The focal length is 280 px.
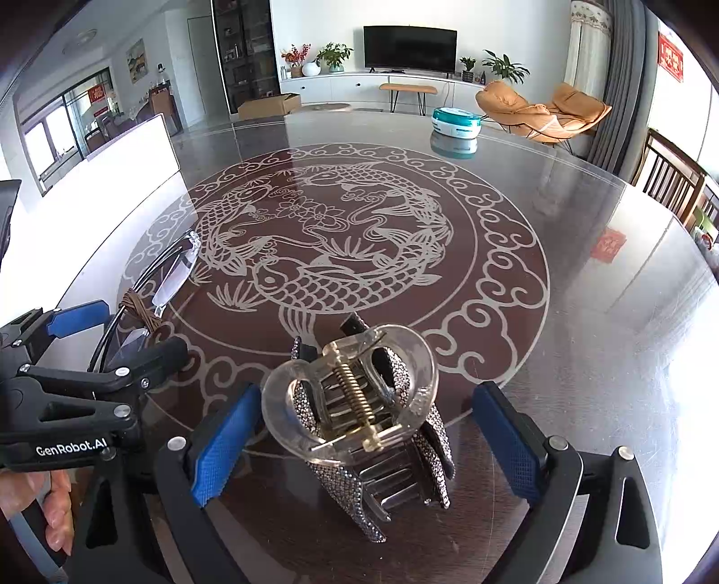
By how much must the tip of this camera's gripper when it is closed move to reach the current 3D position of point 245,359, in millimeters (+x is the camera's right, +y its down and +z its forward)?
(-62, -11, 2)

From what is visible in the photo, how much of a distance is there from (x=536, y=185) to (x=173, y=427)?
0.38 metres

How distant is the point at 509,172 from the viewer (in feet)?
0.85

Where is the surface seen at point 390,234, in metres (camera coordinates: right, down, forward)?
(0.019, -0.052, 0.185)

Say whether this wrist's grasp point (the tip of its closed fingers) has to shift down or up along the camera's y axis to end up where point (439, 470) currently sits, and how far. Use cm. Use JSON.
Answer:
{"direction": "down", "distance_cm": 2.2}

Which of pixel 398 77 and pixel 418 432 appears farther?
pixel 398 77

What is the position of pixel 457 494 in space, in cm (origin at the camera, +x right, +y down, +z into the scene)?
(3.8, 7.6, 9.1)

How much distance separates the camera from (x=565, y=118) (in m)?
1.09

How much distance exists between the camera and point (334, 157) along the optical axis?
0.900 ft

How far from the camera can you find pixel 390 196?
0.22 meters

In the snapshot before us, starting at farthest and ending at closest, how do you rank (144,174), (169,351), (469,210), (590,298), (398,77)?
(398,77) > (144,174) > (469,210) > (590,298) > (169,351)

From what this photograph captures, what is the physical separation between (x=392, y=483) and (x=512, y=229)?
196mm

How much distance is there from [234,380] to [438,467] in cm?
10.1

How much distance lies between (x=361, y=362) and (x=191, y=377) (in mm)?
99

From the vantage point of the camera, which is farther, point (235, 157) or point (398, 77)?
point (398, 77)

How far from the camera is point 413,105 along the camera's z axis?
6.531 feet

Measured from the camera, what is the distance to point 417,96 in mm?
1906

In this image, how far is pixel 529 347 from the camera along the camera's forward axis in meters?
0.13

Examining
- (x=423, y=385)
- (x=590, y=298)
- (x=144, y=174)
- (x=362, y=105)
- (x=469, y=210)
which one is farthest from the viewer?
(x=362, y=105)

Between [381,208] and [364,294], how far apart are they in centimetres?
8.7

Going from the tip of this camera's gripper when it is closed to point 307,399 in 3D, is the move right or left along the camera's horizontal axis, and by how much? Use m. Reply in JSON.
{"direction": "left", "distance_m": 0.020}

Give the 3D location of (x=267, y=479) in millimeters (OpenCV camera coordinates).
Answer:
(-41, 72, 97)

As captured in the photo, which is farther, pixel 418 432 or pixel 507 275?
pixel 507 275

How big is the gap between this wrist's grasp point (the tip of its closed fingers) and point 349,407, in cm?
4.5

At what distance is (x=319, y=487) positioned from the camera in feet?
0.31

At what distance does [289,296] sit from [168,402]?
93 mm

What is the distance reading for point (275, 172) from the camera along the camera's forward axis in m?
0.26
